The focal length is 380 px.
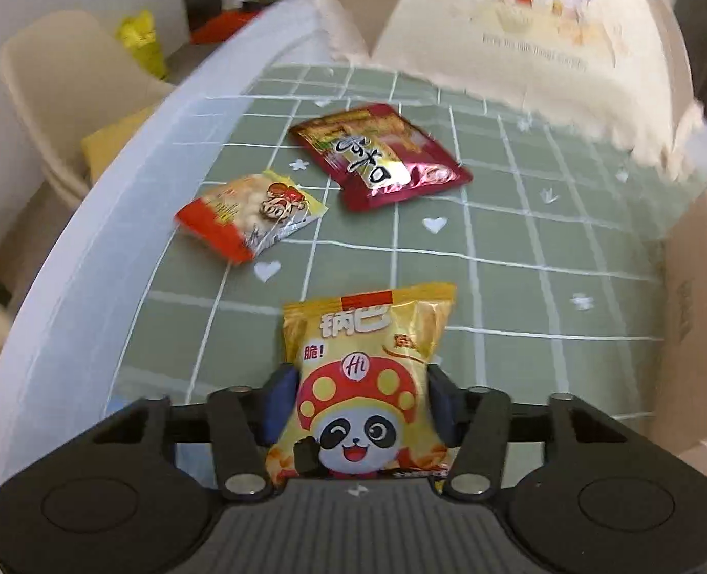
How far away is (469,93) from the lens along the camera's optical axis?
1.156 ft

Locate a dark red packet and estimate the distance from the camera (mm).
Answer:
[379, 154], 254 mm

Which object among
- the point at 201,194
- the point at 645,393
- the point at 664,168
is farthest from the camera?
the point at 664,168

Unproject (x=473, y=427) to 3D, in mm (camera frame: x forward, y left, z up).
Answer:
(74, -25, -30)

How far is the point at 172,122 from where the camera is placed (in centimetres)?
31.9

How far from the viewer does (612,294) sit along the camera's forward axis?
212 millimetres

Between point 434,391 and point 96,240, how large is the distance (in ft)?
0.832

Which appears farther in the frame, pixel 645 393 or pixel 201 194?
pixel 201 194

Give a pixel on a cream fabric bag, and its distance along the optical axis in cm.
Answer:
(532, 29), 30.8 cm

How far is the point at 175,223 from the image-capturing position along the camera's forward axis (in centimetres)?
24.0

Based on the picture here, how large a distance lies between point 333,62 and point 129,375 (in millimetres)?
385

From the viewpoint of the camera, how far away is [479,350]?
0.191 m

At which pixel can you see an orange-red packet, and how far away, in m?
[251,218], 0.219 m

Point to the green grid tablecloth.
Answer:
[532, 285]

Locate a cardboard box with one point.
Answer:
(696,326)

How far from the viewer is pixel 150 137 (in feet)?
1.006

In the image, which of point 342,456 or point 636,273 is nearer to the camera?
point 342,456

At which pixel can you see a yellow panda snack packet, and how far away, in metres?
(363, 387), 0.115 metres

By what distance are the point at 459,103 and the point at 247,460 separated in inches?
14.53

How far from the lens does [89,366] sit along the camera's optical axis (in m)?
0.179

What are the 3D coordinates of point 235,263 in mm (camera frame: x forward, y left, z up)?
(205, 65, 13)

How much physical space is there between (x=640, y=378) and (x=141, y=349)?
0.291 m

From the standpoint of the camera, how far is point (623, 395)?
0.567 ft
